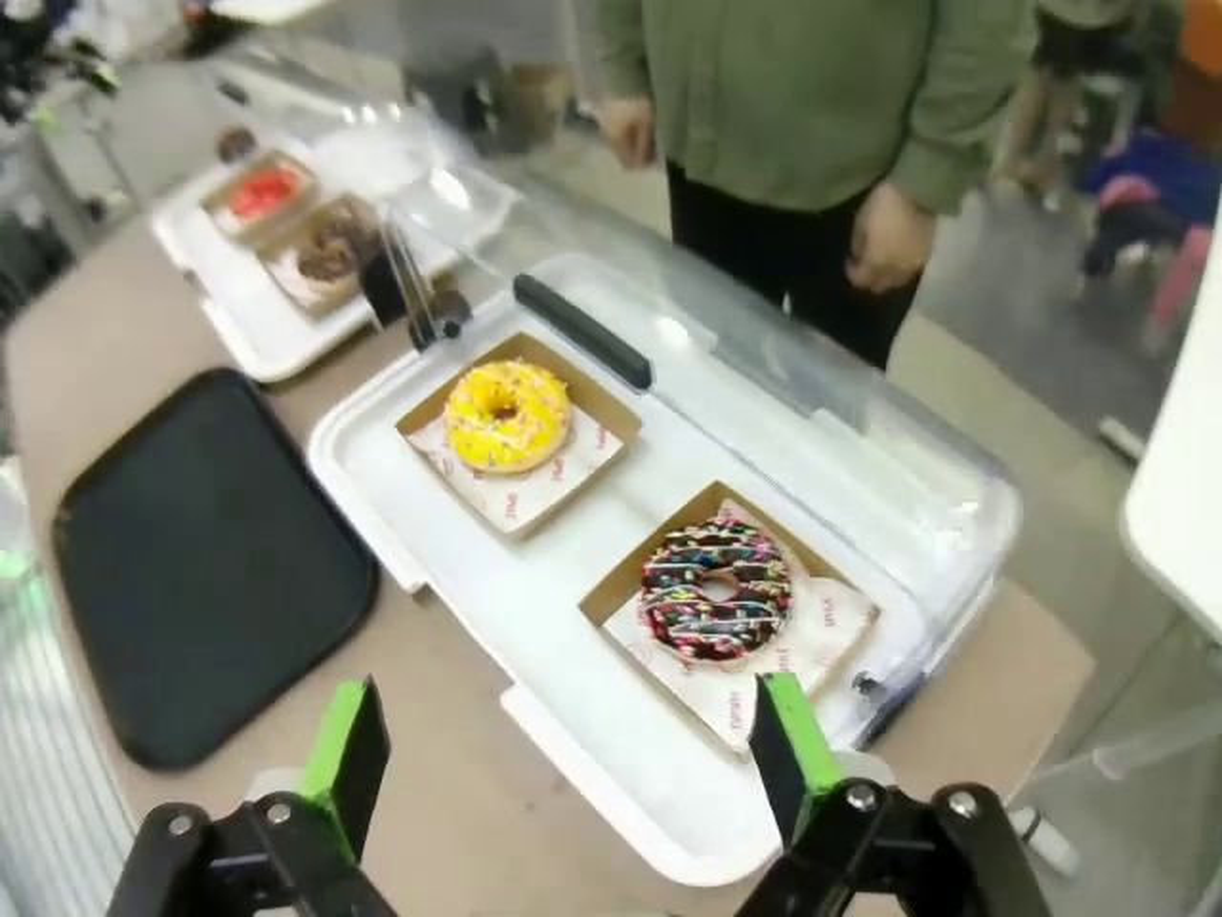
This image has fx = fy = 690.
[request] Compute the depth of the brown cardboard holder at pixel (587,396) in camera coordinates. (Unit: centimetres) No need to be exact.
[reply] about 52 centimetres
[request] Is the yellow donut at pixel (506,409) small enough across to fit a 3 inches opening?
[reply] no
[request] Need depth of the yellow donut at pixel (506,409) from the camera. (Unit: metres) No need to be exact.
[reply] about 0.52 metres
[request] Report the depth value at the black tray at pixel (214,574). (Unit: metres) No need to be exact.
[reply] about 0.49 metres
